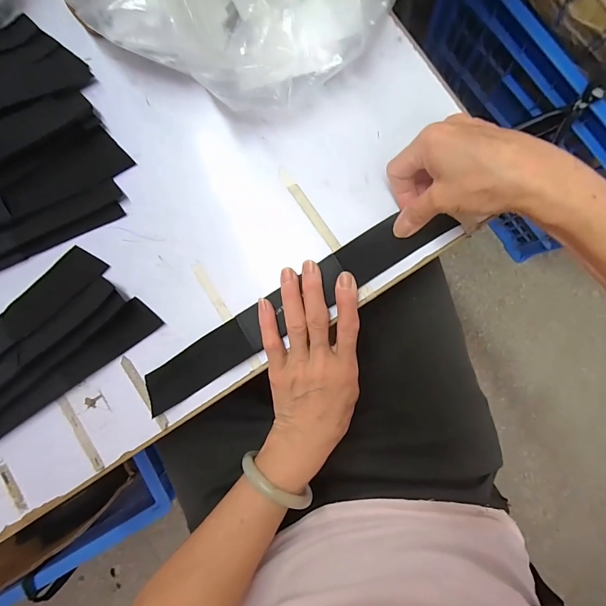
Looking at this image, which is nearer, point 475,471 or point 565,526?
point 475,471

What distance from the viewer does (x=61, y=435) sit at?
0.340 m

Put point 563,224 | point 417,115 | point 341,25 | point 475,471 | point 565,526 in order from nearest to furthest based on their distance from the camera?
point 563,224
point 341,25
point 417,115
point 475,471
point 565,526

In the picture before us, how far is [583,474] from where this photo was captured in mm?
956

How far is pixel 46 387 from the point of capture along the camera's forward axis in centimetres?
31.0

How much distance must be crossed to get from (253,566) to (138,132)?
1.317 ft

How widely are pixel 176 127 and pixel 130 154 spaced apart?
0.169 feet

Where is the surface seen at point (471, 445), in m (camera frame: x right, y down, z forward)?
(0.176, 0.149, 0.357)

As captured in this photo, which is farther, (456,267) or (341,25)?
(456,267)

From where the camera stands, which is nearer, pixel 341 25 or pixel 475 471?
pixel 341 25

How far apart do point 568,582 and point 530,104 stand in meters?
1.171

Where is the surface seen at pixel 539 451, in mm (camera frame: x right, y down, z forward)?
(677, 425, 979)

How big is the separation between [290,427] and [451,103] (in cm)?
31.6

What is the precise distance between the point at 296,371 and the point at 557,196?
0.217 metres

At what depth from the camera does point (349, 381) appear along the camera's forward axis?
0.965ft

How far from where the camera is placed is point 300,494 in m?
0.285

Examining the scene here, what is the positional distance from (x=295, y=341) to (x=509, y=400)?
0.968 m

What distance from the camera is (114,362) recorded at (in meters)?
0.315

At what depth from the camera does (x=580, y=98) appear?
1.821 ft

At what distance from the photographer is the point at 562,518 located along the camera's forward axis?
0.940 metres

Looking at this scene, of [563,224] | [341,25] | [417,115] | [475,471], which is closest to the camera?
[563,224]

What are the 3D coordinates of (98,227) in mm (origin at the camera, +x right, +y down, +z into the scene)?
(-197, -72, 323)

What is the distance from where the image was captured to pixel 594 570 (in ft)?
3.018
